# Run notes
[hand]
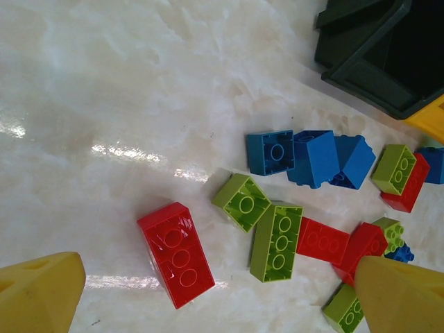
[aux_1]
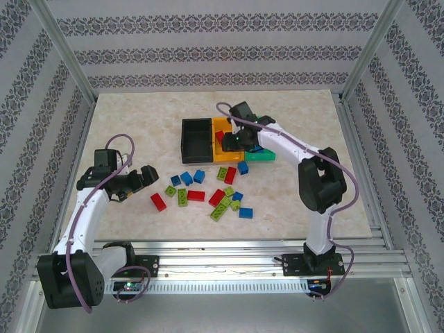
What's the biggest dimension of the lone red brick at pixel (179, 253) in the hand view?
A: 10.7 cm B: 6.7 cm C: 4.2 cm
B
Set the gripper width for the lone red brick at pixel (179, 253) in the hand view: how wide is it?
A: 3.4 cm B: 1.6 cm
A
